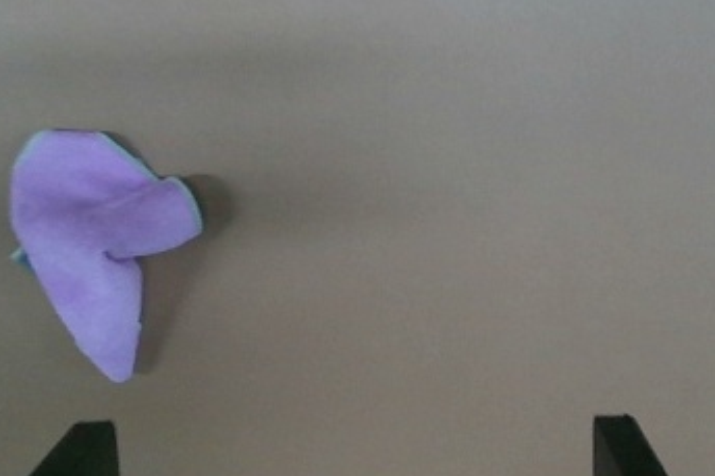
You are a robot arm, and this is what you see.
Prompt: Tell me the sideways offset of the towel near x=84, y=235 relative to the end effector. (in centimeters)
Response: For the towel near x=84, y=235: 21.2 cm to the left.

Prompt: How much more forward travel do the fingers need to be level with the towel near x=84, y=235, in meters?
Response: Roughly 0.388 m ahead of the tips.

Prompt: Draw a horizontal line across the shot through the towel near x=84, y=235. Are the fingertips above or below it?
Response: The fingertips appear below the towel near x=84, y=235 in the shot.

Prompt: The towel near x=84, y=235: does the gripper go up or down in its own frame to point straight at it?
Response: In the end effector's frame, the vertical direction toward the towel near x=84, y=235 is down.

